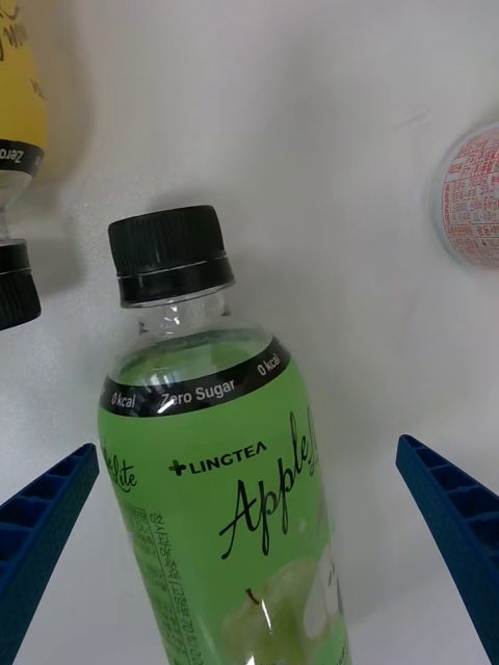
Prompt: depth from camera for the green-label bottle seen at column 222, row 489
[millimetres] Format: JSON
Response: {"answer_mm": 98}

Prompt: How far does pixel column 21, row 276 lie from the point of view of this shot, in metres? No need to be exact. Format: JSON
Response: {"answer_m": 0.11}

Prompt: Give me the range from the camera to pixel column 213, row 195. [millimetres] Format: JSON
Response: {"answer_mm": 142}

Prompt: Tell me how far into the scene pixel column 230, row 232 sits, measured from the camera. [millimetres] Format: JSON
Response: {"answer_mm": 146}

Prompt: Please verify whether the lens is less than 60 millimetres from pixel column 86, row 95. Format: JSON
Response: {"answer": false}

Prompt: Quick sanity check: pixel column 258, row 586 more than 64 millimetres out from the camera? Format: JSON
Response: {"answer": true}

